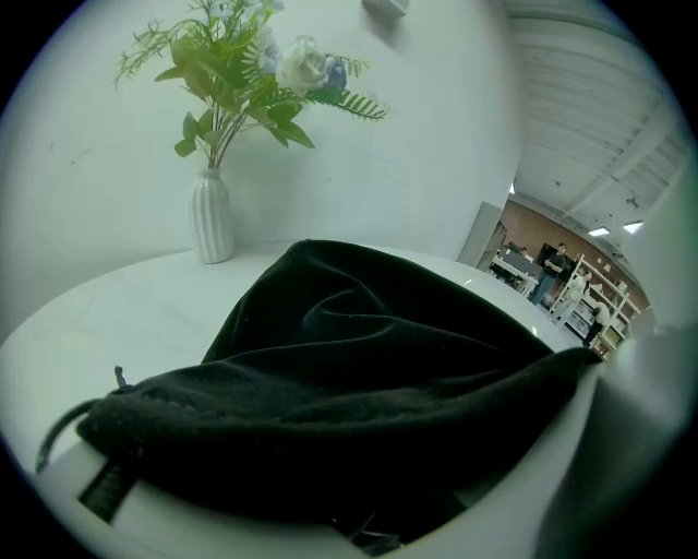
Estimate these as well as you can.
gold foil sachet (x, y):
Gold foil sachet not visible.
